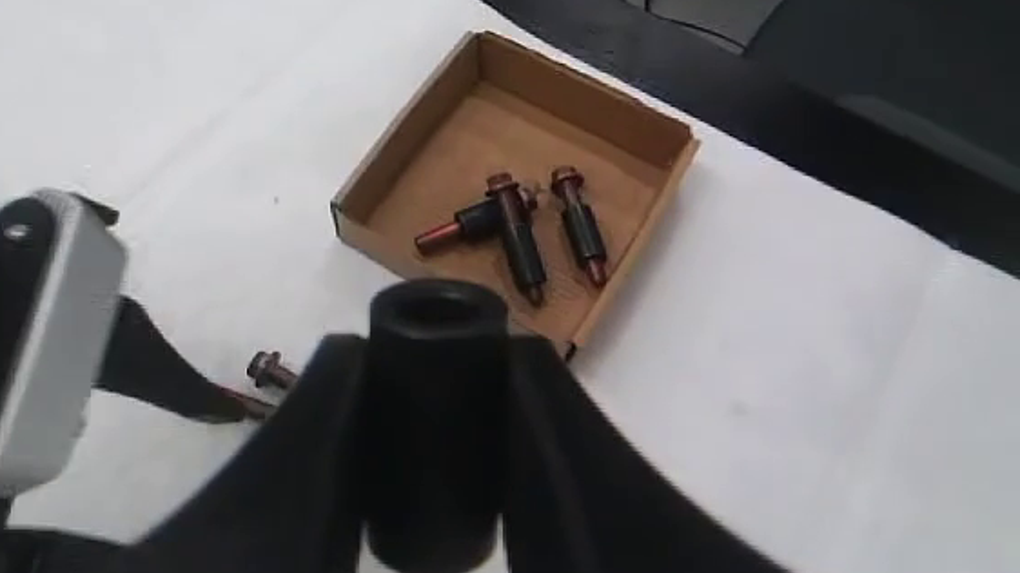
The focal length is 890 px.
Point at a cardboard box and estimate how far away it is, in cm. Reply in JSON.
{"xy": [387, 164], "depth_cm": 51.5}
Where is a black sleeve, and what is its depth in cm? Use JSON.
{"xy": [436, 486], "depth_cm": 10.8}
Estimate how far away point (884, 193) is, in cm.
54.1
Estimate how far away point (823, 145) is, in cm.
55.9
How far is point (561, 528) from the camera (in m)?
0.082
